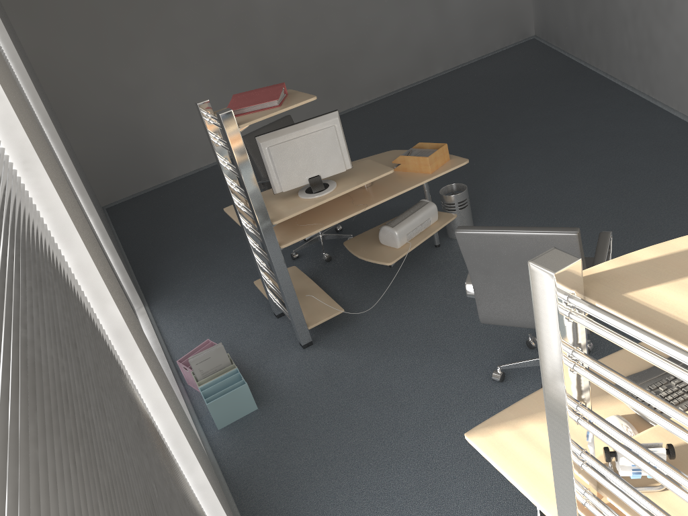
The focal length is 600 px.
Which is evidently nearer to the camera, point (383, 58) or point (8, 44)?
point (8, 44)

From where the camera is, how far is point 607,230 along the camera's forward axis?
4.12 meters

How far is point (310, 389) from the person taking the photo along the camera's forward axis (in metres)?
3.45

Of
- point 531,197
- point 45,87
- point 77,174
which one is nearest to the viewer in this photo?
point 77,174

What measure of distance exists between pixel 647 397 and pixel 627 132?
4988 mm

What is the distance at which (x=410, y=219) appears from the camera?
160 inches

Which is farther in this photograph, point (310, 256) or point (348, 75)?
point (348, 75)

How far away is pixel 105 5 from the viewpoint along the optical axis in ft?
21.8

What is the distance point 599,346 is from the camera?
3169 mm

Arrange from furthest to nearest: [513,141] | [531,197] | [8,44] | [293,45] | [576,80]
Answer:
[293,45], [576,80], [513,141], [531,197], [8,44]

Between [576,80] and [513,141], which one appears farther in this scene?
[576,80]

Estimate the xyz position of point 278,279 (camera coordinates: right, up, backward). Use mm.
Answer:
(-390, -126, -3550)

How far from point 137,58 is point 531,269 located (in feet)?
22.4

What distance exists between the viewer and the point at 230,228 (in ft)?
19.1

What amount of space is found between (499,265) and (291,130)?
1588 millimetres

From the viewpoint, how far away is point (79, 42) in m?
6.66

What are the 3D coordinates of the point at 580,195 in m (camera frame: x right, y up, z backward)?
(1.84, 0.49, -4.65)

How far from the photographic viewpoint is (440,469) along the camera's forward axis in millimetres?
2739

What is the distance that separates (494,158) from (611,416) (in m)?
4.16

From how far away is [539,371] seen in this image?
3118 mm

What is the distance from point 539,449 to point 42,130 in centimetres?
350

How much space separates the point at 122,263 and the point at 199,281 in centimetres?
64

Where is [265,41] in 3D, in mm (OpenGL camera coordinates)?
(-1004, 2748, -7580)
